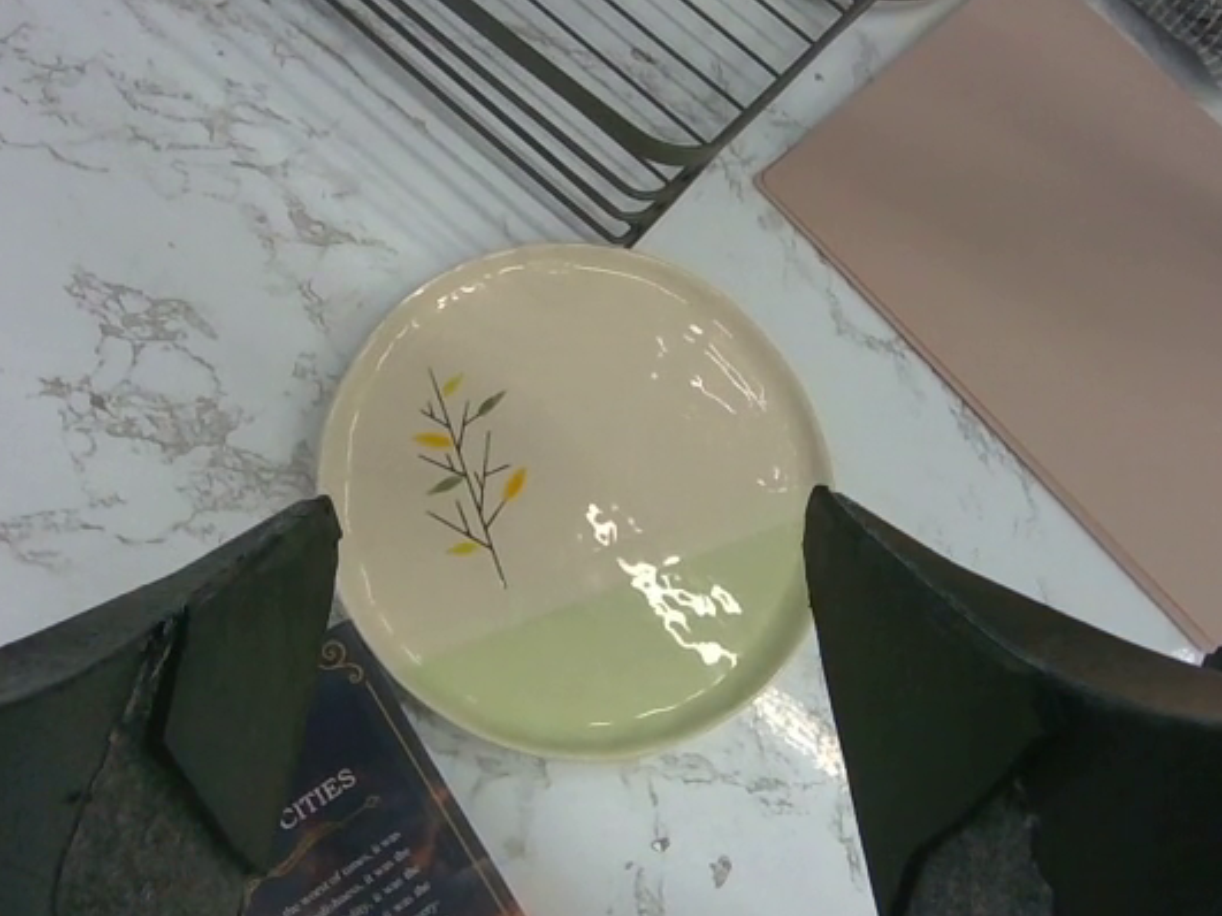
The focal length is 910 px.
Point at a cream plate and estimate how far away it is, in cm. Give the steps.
Pixel: (571, 463)
Edges: (574, 247), (574, 756)
Size in the image = 756 − 247 = 509 px
Real size ≈ 21.0 cm
Distance from the camera = focal length × real size ÷ size in the image = 910 × 21.0 ÷ 509 = 37.5 cm
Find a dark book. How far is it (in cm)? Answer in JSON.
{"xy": [383, 871], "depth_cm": 29.5}
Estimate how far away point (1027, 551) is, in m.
0.408
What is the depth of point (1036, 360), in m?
0.437
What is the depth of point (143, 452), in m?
0.343
